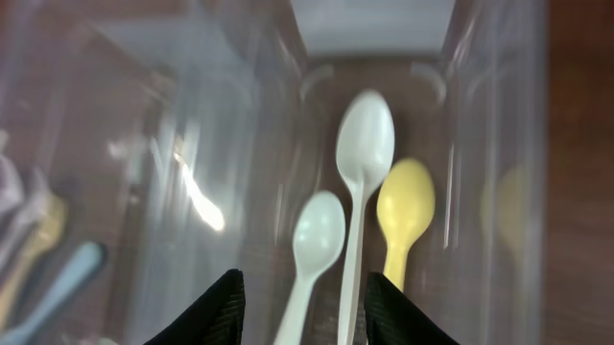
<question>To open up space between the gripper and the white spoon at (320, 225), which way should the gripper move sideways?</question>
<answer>left</answer>
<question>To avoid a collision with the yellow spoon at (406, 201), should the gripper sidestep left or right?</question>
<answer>left</answer>
